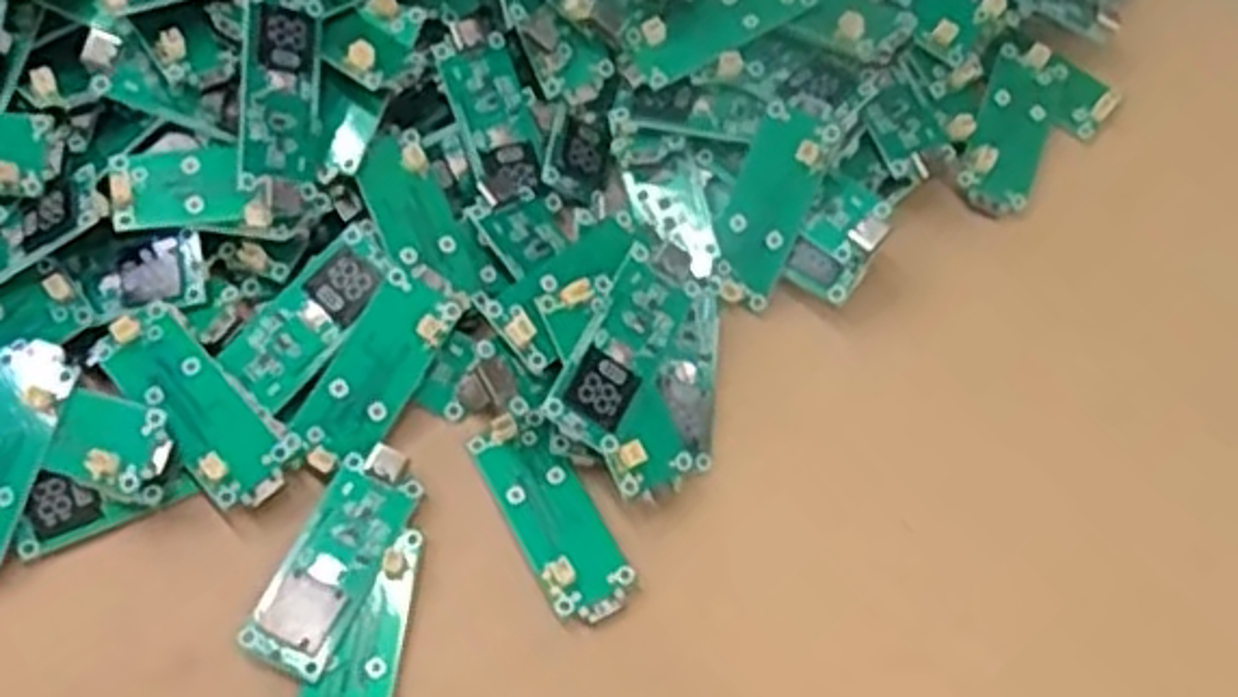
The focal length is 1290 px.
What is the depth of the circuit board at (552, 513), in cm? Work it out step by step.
Edges: (490, 432), (595, 622)
Actual size ~ 4.8 cm
Size in the image = sqrt((595 - 490)**2 + (622 - 432)**2) = 217 px
Distance = focal length * actual size / size in the image = 1290 * 4.8 / 217 = 28.5 cm
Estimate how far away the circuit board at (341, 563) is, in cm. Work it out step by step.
Edges: (406, 458), (279, 669)
Actual size ~ 5.3 cm
Size in the image = sqrt((406 - 279)**2 + (669 - 458)**2) = 246 px
Distance = focal length * actual size / size in the image = 1290 * 5.3 / 246 = 27.8 cm
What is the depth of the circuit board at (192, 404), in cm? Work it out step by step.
Edges: (121, 316), (274, 494)
Actual size ~ 5.2 cm
Size in the image = sqrt((274 - 121)**2 + (494 - 316)**2) = 235 px
Distance = focal length * actual size / size in the image = 1290 * 5.2 / 235 = 28.5 cm
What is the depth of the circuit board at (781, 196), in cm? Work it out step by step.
Edges: (807, 114), (723, 298)
Actual size ~ 4.8 cm
Size in the image = sqrt((807 - 723)**2 + (298 - 114)**2) = 202 px
Distance = focal length * actual size / size in the image = 1290 * 4.8 / 202 = 30.7 cm
